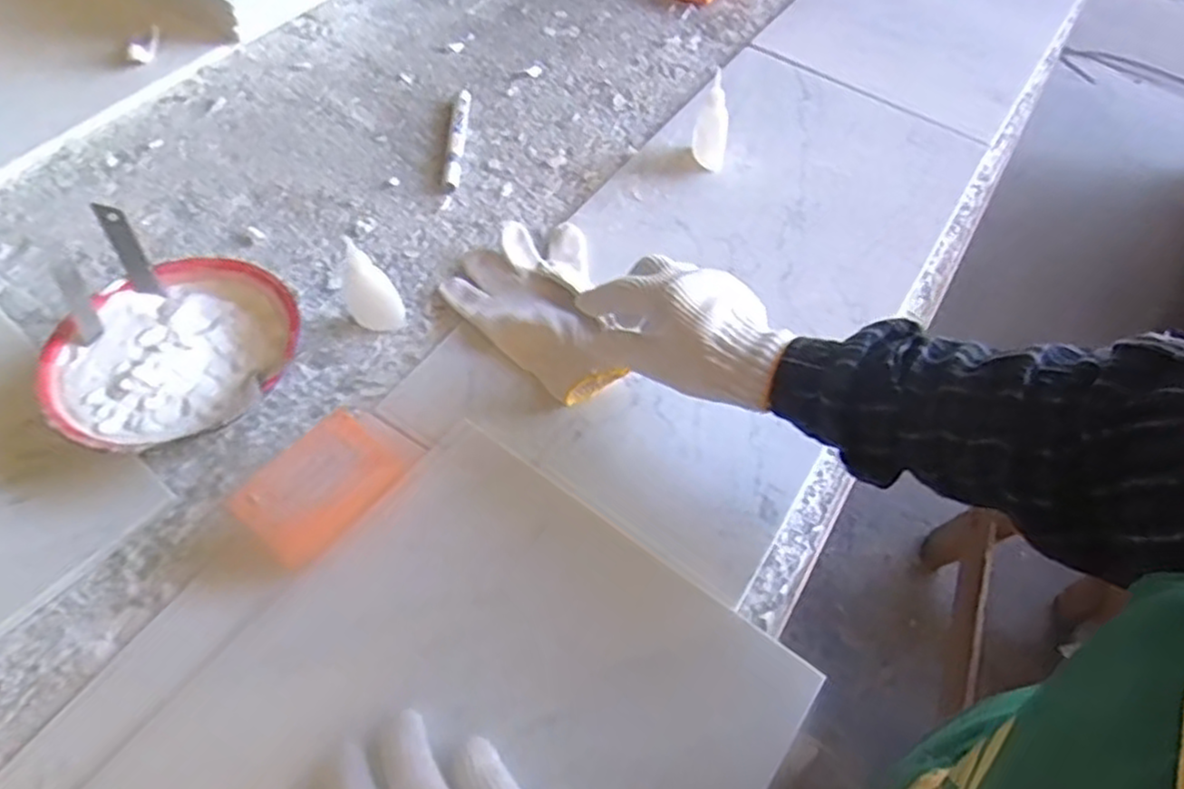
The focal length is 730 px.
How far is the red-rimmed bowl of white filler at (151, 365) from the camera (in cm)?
54.0
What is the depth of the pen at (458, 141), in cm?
72.8
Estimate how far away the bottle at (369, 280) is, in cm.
56.9
